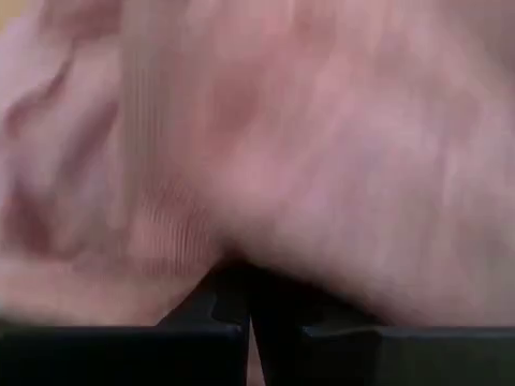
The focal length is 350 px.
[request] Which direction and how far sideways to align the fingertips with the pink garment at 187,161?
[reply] Left by 1.8 cm.
